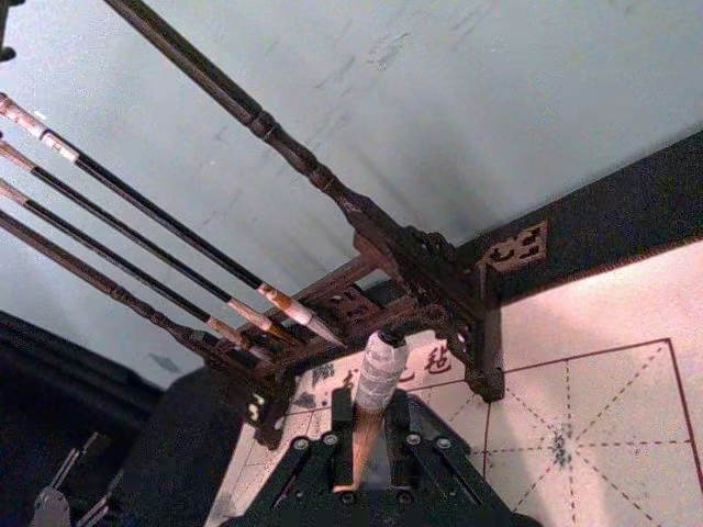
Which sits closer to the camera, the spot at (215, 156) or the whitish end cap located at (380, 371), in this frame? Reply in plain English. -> Of the spot at (215, 156) and the whitish end cap located at (380, 371), the one in front from the camera's view is the whitish end cap located at (380, 371).
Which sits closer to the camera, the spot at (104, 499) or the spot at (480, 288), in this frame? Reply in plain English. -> Of the spot at (104, 499) and the spot at (480, 288), the one in front from the camera's view is the spot at (480, 288).
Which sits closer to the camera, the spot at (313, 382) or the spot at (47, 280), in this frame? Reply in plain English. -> Of the spot at (313, 382) and the spot at (47, 280), the one in front from the camera's view is the spot at (313, 382).
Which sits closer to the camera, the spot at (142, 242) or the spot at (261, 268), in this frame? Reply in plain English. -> Of the spot at (142, 242) and the spot at (261, 268), the one in front from the camera's view is the spot at (142, 242).
